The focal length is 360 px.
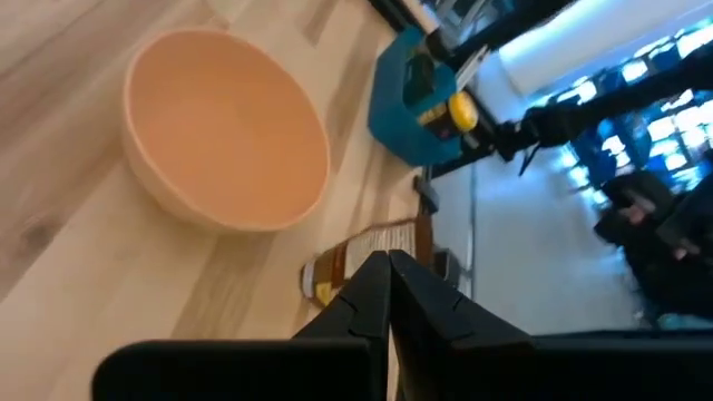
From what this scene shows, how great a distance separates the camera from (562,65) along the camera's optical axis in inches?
149.21

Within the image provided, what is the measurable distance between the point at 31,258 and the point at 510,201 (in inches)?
108.51

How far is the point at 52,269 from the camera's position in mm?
208

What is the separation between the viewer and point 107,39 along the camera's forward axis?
0.899ft

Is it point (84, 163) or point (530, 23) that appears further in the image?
point (530, 23)

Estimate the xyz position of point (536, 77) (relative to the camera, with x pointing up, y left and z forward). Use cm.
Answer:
(139.6, -195.6, 394.2)

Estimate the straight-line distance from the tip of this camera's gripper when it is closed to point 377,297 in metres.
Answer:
0.04

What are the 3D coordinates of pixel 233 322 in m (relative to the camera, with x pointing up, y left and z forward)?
(-0.090, 0.095, 0.272)

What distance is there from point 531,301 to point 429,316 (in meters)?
2.59

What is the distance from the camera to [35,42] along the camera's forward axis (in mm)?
239

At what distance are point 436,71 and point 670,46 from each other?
444.1 cm

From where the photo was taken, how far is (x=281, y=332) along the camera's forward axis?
0.30 metres

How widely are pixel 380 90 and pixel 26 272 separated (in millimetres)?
419

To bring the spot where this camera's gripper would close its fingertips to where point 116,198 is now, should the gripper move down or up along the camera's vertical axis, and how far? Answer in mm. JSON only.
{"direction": "up", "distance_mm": 23}

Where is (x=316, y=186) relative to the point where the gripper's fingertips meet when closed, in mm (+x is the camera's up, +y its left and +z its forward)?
(33, 43, 172)

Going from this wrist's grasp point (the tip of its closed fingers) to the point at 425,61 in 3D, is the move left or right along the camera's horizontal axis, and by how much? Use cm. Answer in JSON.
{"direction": "right", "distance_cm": 8.1}

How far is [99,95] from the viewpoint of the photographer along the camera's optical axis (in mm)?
257

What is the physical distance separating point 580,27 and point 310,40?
405.7 cm

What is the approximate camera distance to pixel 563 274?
9.587 ft

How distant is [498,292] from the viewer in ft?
6.75

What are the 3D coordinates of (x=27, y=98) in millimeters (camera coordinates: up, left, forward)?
(67, 210, 226)

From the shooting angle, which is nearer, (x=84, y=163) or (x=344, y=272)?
(x=84, y=163)

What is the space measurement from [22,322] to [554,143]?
827mm

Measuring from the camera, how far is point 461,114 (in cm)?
45.7

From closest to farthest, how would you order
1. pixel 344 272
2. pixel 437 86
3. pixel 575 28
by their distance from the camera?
pixel 344 272, pixel 437 86, pixel 575 28

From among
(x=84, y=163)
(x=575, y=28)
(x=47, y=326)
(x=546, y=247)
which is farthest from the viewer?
(x=575, y=28)

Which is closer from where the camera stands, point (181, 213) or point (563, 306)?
point (181, 213)
